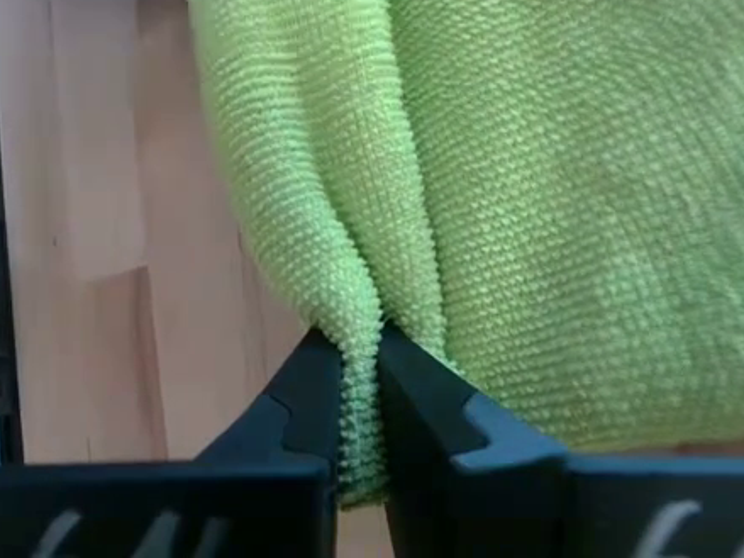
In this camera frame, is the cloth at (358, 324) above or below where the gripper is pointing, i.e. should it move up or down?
up
